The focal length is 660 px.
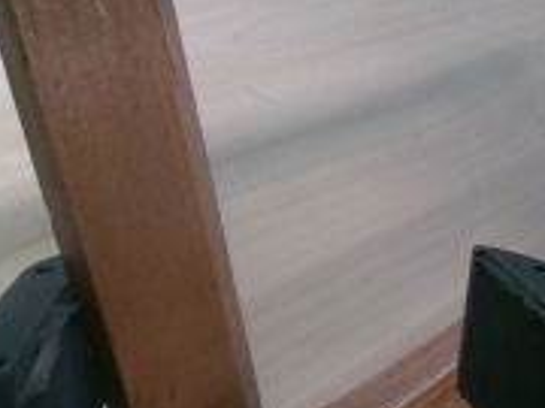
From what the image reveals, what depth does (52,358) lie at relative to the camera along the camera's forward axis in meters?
0.070

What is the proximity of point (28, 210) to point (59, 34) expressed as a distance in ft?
0.390

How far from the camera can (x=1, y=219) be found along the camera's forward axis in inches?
6.95

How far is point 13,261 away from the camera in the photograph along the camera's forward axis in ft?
0.559

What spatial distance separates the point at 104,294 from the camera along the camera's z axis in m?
0.078

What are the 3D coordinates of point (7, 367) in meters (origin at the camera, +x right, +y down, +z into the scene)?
(-0.027, 0.016, 0.063)

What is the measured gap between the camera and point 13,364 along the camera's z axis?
0.063 m

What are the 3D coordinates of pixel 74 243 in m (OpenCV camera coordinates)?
(-0.024, 0.005, 0.077)

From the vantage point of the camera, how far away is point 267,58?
0.861ft

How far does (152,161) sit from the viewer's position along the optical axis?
0.080 metres

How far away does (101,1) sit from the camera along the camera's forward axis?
0.250ft

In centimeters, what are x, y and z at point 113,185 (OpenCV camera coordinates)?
(-1.9, -0.2, 7.8)

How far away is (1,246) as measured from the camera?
0.563 ft
